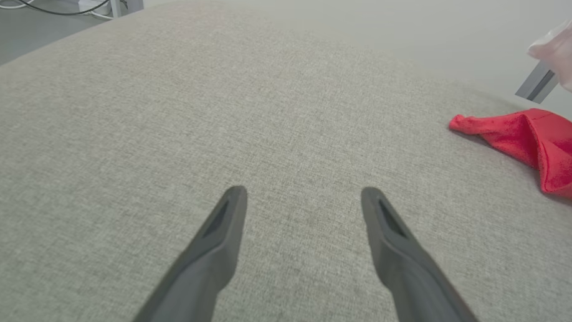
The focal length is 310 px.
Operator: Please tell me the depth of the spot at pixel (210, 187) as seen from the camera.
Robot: 179 mm.
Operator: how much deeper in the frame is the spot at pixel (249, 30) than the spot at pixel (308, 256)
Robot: 203 mm.
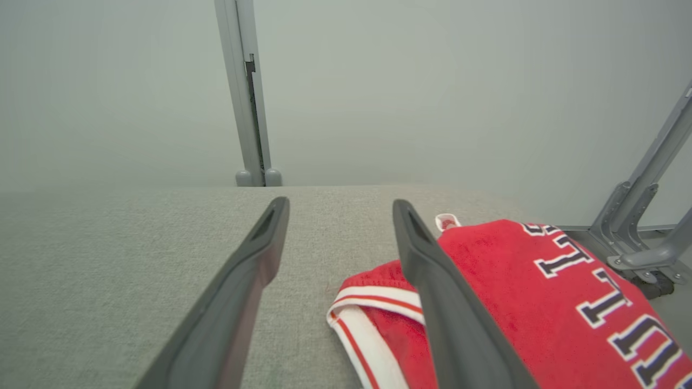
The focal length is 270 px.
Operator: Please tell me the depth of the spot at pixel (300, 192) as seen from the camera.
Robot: 368 mm.
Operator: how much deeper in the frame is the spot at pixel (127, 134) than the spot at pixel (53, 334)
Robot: 404 mm.
